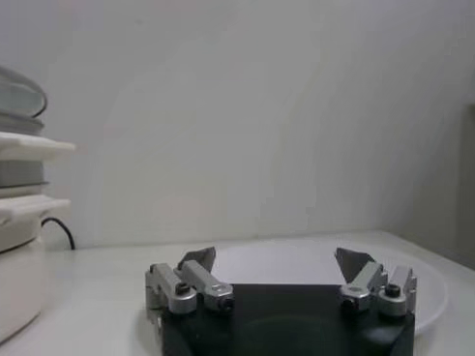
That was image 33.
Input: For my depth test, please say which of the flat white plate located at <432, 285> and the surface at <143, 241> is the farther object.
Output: The surface at <143, 241>.
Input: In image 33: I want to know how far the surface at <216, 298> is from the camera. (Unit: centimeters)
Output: 13.9 cm.
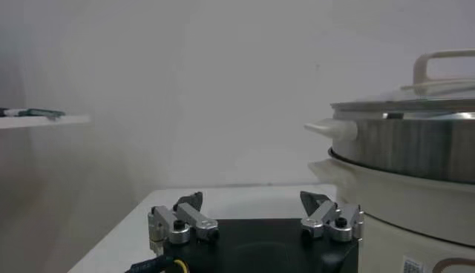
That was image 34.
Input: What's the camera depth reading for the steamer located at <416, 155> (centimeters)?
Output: 22.5 cm.
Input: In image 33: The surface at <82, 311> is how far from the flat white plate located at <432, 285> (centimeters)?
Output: 39.8 cm.
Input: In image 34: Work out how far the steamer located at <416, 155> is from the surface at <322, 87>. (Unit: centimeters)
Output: 45.6 cm.
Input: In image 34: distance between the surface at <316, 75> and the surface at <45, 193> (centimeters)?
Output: 82.0 cm.
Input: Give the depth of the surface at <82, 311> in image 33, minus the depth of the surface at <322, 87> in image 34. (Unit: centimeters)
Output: -26.7 cm.
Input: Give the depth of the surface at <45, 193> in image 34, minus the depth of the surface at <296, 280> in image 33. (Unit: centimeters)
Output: 25.5 cm.
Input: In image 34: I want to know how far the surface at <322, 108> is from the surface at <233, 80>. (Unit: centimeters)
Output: 25.2 cm.
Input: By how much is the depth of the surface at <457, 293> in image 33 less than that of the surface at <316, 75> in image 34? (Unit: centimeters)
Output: 29.7 cm.
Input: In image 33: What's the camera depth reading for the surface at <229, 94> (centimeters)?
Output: 68.1 cm.
